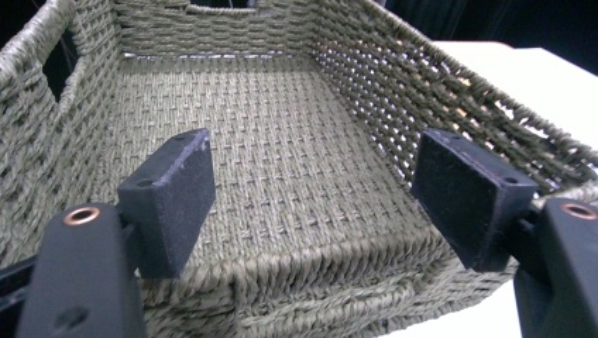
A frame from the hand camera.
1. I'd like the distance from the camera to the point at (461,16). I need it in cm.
142.5 centimeters
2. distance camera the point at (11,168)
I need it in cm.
13.2 centimeters
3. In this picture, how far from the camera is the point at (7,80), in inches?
5.2 inches
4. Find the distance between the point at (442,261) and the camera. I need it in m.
0.122 meters
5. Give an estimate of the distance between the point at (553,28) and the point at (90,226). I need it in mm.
1547 millimeters
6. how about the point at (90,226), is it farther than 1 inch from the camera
yes
